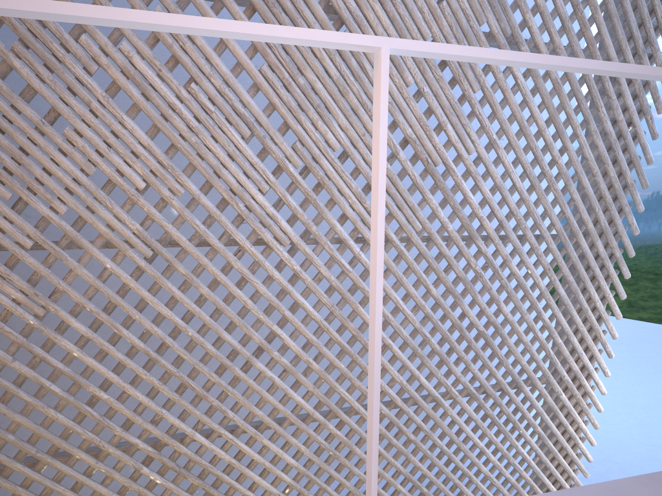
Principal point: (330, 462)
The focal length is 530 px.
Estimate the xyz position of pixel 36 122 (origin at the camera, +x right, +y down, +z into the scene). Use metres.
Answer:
(-0.90, -1.04, 1.63)

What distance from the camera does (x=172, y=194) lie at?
1911 millimetres

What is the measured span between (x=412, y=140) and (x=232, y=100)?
747mm

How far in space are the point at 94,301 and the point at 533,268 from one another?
240cm

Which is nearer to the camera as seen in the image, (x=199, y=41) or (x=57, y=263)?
(x=199, y=41)

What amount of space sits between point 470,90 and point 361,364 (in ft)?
3.91

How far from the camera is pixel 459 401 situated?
109 inches

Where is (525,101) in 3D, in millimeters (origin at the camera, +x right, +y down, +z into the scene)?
(851, -1582, 2331)

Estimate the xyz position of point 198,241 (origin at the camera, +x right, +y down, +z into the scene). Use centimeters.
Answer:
(-50, -83, 201)

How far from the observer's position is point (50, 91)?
1.62 metres

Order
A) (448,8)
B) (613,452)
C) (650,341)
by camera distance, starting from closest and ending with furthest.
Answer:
(448,8)
(613,452)
(650,341)

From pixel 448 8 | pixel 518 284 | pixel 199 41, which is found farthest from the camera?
pixel 518 284

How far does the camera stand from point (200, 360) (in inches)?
85.5

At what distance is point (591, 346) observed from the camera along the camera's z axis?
120 inches

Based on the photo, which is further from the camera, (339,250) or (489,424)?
(489,424)

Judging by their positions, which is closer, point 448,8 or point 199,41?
point 199,41

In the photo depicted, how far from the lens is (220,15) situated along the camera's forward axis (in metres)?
2.74

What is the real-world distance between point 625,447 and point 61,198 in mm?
4502

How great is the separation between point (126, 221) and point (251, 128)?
1.83ft

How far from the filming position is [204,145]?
1.90m

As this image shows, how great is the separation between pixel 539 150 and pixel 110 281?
232cm

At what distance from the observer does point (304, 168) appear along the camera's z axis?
208 cm

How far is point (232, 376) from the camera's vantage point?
136 inches
